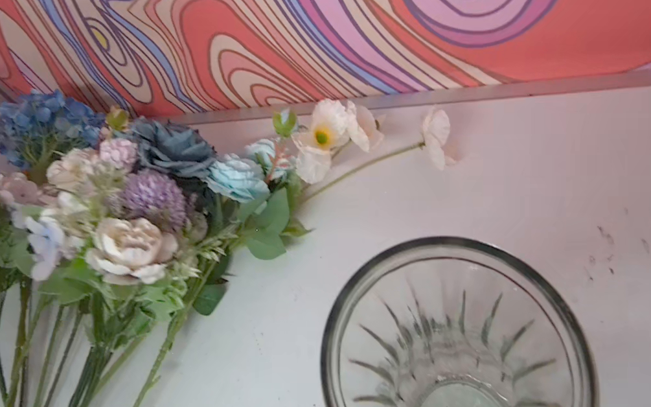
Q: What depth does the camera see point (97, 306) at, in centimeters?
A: about 37.9 centimeters
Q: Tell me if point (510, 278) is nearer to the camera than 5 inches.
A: no
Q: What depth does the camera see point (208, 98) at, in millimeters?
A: about 640 millimeters
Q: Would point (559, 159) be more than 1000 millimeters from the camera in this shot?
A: no
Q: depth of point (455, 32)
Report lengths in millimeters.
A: about 482 millimeters
